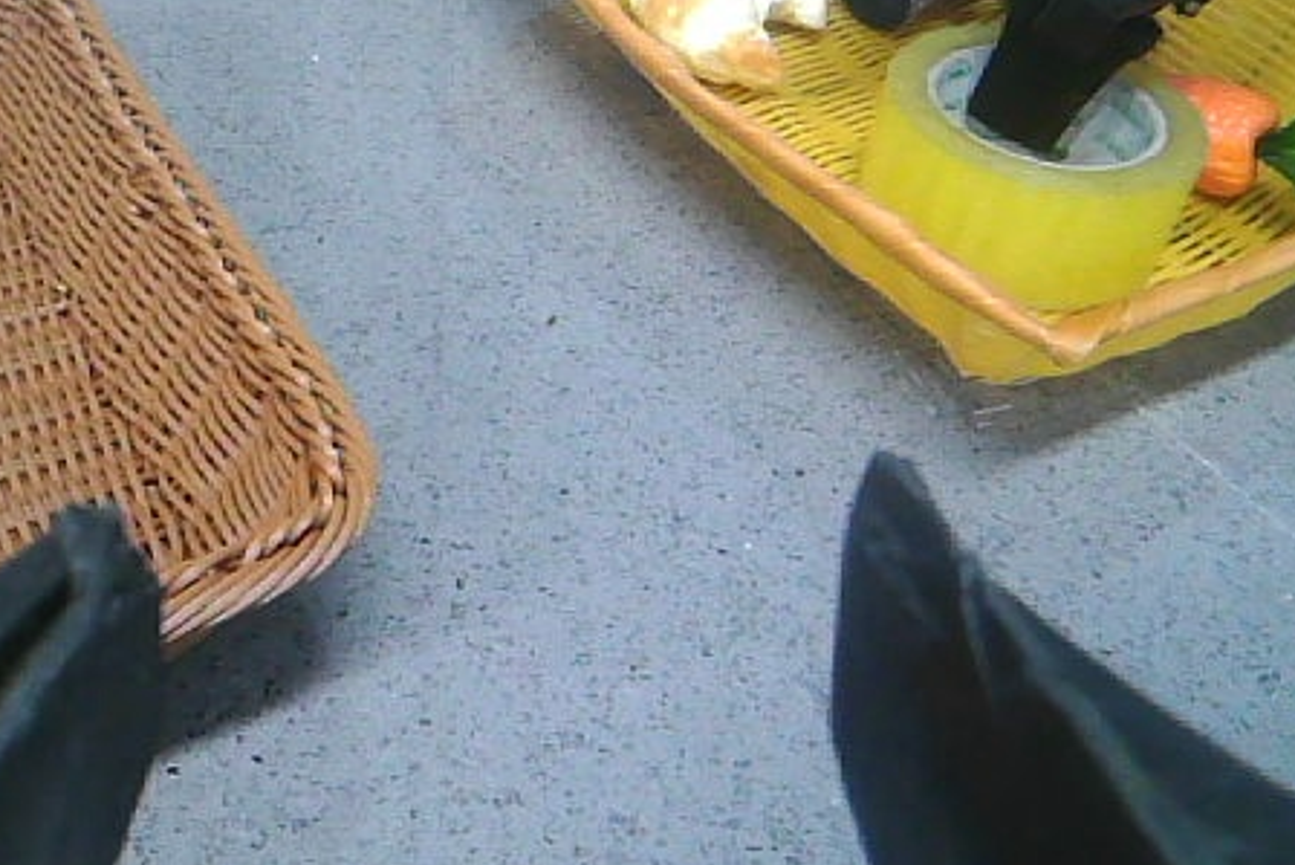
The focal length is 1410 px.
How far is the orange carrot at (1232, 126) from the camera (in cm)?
53.7
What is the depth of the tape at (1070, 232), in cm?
45.2
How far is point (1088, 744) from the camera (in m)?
0.078
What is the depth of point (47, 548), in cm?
9.7
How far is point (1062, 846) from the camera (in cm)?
7.9
